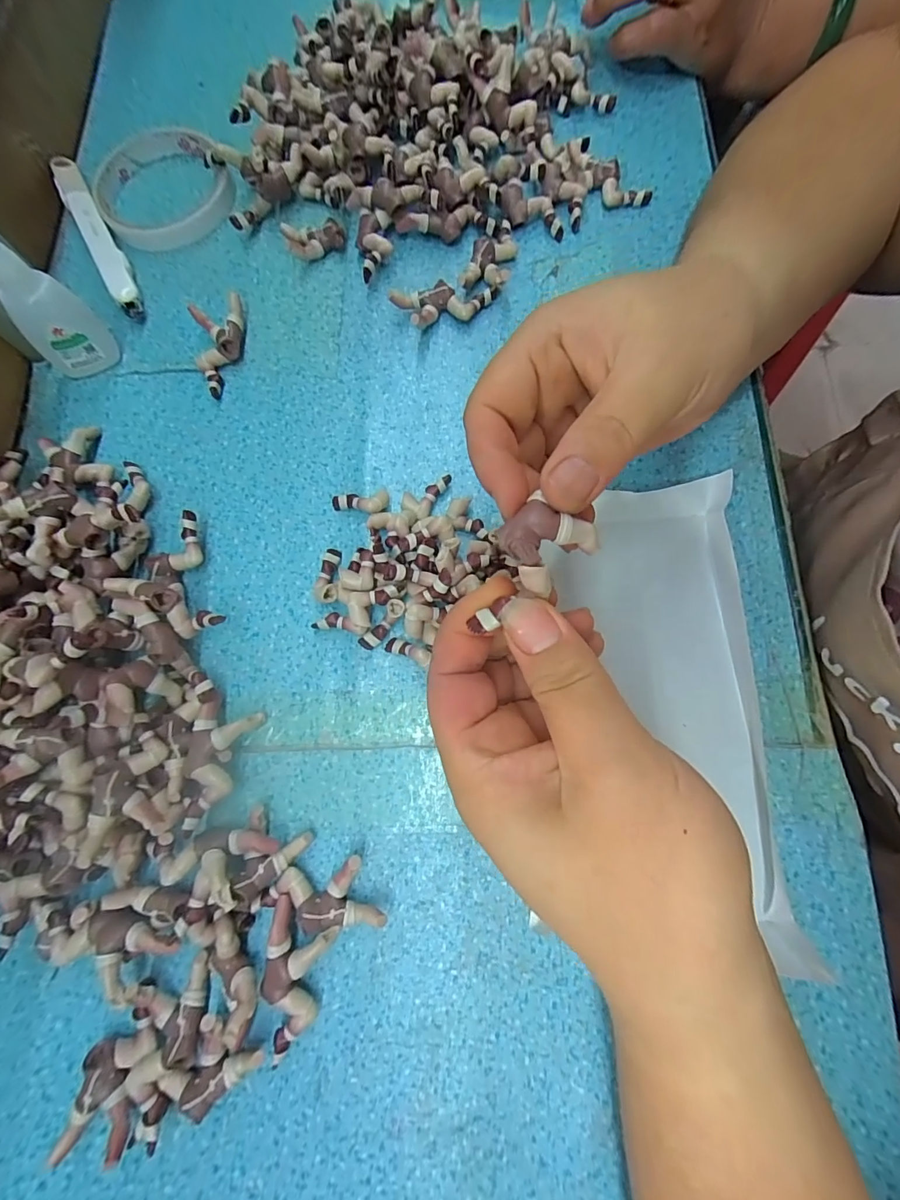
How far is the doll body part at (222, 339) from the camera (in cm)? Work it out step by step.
Endpoints: (237, 293), (216, 400)
Physical span ~ 6.1 cm
Apparent span = sqrt((237 - 216)**2 + (400 - 293)**2) = 109 px
Focal length ~ 460 px
Distance = focal length * physical span / apparent span = 460 * 6.1 / 109 = 25.7 cm
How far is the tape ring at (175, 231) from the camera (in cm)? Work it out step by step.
Endpoints: (91, 190), (235, 190)
Physical span ~ 9.2 cm
Apparent span = 235 - 91 = 144 px
Distance = focal length * physical span / apparent span = 460 * 9.2 / 144 = 29.4 cm
